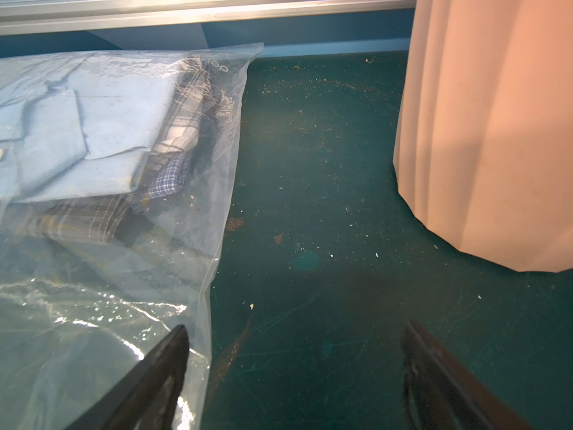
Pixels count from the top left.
**Who is nearer to the camera, the surface at (206, 39) or the spot at pixel (516, 130)? Tell me briefly.**
The spot at pixel (516, 130) is closer.

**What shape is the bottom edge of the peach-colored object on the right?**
Its bottom edge is angular, sloping down to the right in fairly straight segments.

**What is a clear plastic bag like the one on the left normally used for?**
Holding and protecting items

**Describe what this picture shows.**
A clear plastic bag holding light blue and plaid fabric lies on a worn dark green surface, with a peach-colored object at the upper right and two dark gripper fingers at the bottom.

**Who's closer to the camera, the surface at (359, 67) or the surface at (403, 237)? Tell me briefly.**
The surface at (403, 237).

**Please determine how far apart the spot at pixel (516, 130) and the surface at (206, 39) are. Use metres. Tell me briefly.**
Best guess: 0.362 meters.

